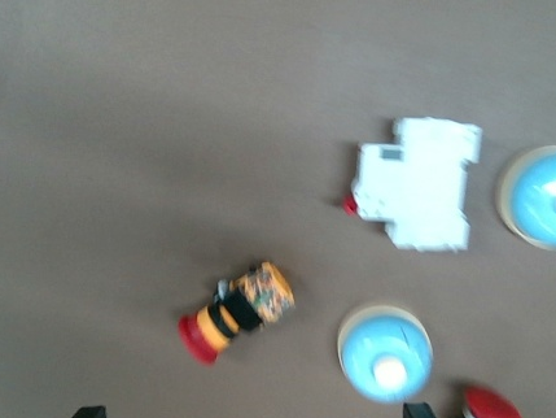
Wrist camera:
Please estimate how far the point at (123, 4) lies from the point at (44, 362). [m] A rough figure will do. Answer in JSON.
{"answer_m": 0.27}
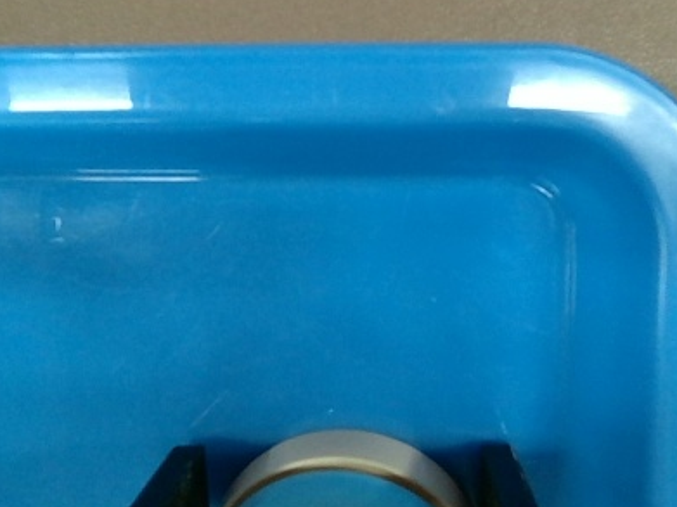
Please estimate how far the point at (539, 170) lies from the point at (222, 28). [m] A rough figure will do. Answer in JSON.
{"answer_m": 0.07}
